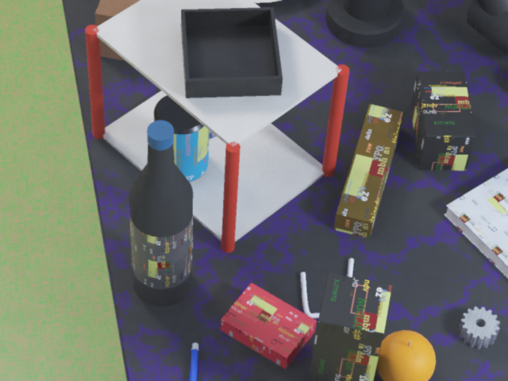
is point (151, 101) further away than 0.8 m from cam yes
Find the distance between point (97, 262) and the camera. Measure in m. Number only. 2.69
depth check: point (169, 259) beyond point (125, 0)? no
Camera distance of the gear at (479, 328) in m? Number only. 1.72
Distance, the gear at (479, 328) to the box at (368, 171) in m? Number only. 0.27
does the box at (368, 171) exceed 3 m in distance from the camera no
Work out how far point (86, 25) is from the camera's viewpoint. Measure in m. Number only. 2.05
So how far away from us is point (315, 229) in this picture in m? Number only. 1.83
